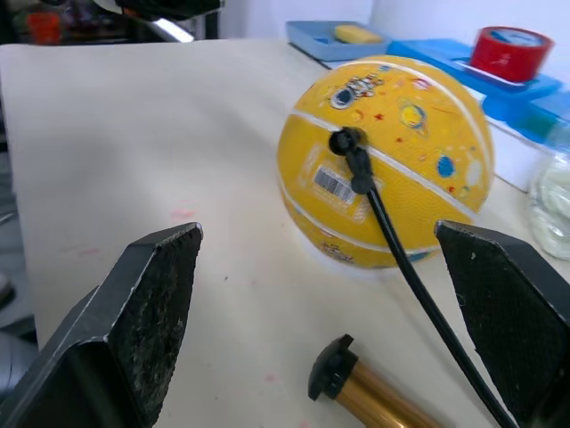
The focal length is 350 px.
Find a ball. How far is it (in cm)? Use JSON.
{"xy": [422, 122], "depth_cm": 22.3}
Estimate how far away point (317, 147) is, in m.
0.240
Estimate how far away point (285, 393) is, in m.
0.231
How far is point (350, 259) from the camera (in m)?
0.270
